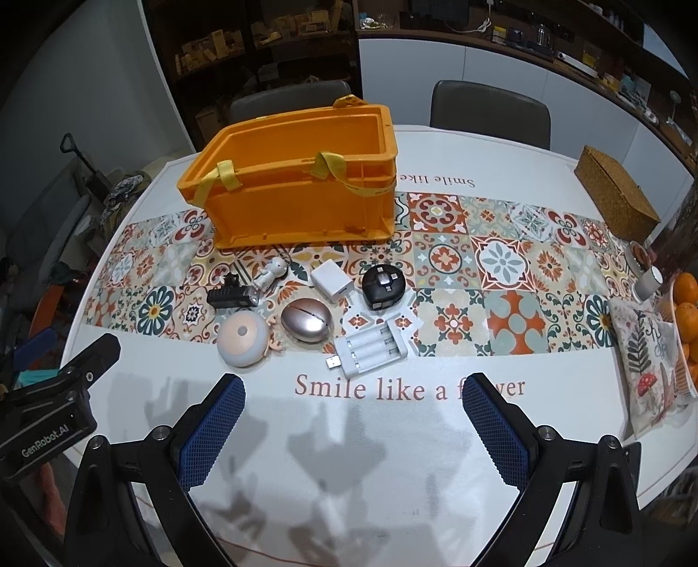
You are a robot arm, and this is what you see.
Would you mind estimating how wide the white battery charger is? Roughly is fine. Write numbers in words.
Five centimetres.
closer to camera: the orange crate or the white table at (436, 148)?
The orange crate.
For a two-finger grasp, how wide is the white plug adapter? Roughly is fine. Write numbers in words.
Five centimetres.
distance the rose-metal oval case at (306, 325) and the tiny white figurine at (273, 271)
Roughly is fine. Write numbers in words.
Ten centimetres.
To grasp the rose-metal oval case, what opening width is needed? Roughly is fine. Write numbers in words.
Six centimetres.
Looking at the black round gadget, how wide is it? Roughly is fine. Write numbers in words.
Five centimetres.
